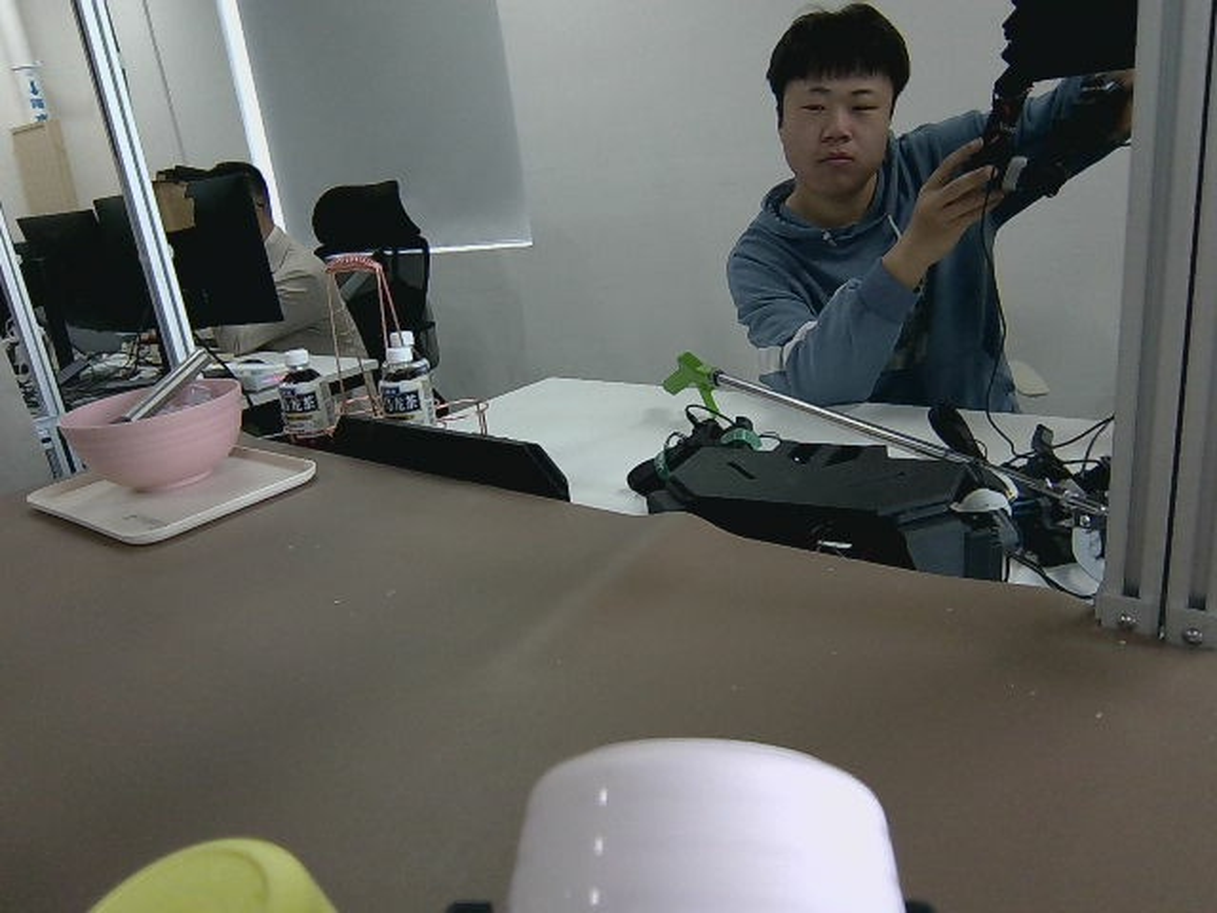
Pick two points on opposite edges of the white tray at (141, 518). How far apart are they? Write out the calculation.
True span ≈ 26.5 cm
Edge pixels: (63, 517), (314, 473)
Span in the image = √((314 − 63)² + (517 − 473)²) = 255 px
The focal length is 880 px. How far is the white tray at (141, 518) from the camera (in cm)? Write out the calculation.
Distance from the camera = focal length × true span / span in the image = 880 × 26.5 / 255 = 91.5 cm
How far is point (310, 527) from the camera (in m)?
0.851
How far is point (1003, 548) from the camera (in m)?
0.728
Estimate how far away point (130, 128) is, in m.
1.137
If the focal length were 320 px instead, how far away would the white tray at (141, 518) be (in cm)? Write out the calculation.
Distance from the camera = focal length × true span / span in the image = 320 × 26.5 / 255 = 33.3 cm
